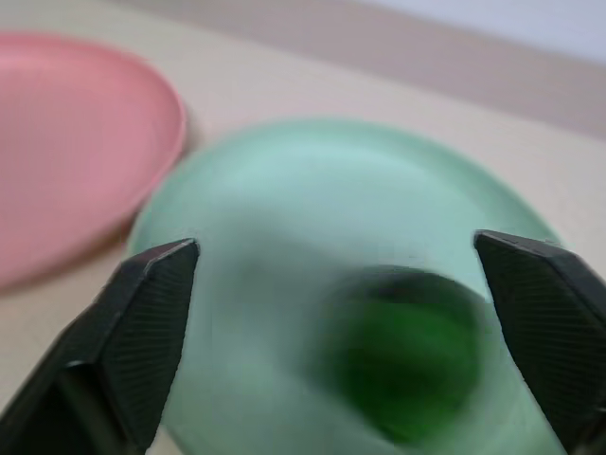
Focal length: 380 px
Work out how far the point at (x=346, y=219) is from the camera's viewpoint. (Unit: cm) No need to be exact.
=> 20 centimetres
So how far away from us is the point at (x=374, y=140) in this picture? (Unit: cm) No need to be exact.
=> 23 centimetres
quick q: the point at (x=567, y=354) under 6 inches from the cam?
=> Yes
